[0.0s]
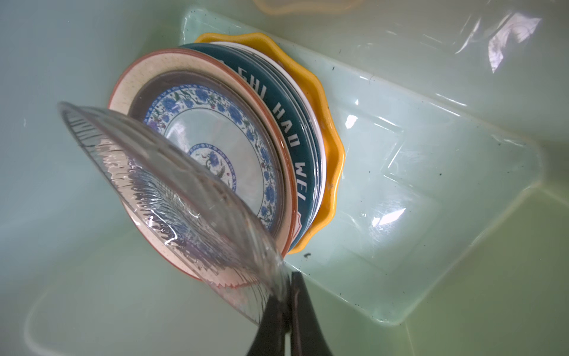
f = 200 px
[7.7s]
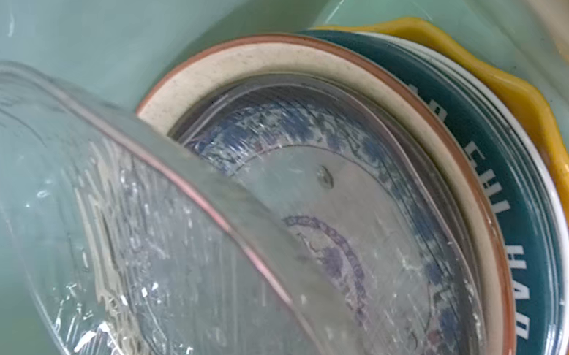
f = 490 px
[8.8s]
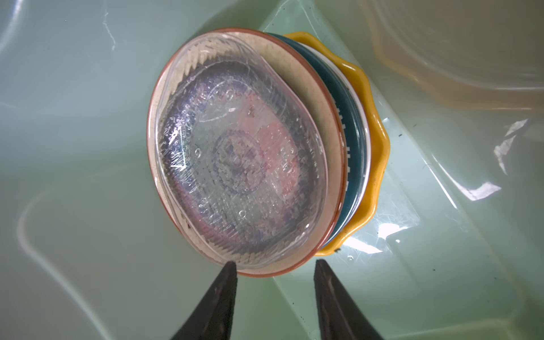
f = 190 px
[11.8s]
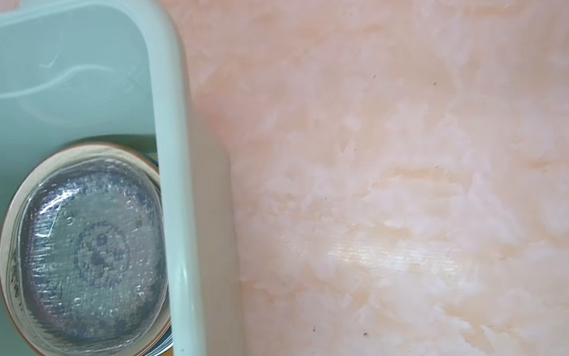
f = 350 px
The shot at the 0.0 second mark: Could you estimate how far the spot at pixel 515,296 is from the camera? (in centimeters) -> 12.2 centimeters
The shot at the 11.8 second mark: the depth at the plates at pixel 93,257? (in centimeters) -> 29.1 centimeters
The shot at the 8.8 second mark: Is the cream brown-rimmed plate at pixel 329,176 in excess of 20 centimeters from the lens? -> Nope
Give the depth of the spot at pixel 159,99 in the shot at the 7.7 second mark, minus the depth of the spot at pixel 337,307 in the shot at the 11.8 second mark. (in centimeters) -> -10.9 centimeters
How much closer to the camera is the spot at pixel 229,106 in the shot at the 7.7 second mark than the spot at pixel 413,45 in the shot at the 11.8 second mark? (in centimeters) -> 14.5 centimeters
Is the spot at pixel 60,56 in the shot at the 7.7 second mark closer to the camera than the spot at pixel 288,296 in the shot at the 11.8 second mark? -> Yep
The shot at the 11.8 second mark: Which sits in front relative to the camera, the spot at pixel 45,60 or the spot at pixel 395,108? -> The spot at pixel 45,60
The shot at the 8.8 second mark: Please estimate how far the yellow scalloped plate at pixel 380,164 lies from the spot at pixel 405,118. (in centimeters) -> 4.5 centimeters
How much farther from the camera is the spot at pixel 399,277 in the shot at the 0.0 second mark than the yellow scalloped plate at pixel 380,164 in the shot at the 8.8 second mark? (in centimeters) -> 5.0 centimeters
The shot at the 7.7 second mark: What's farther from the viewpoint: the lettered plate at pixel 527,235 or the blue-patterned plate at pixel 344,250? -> The blue-patterned plate
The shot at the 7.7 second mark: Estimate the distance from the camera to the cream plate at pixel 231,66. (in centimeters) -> 18.6 centimeters
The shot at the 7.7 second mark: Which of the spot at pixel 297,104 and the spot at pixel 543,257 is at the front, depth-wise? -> The spot at pixel 543,257
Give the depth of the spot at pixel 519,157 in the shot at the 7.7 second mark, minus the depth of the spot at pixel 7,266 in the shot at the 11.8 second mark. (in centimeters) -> -12.1 centimeters
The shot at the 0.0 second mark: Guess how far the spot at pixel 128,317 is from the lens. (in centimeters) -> 15.4 centimeters
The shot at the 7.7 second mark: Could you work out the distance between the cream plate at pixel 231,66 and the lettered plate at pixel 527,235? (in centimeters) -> 11.7 centimeters
